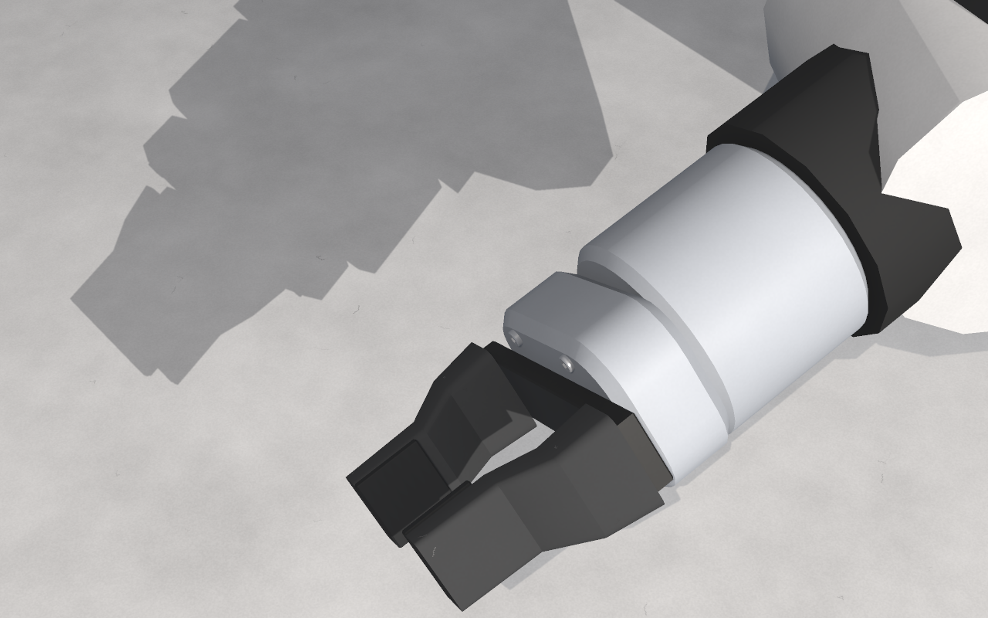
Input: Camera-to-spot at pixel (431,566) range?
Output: 360 mm
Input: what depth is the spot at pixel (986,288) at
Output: 416 mm
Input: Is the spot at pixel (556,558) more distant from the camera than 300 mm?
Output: yep
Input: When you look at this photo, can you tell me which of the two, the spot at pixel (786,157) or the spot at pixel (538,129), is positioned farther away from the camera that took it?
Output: the spot at pixel (538,129)
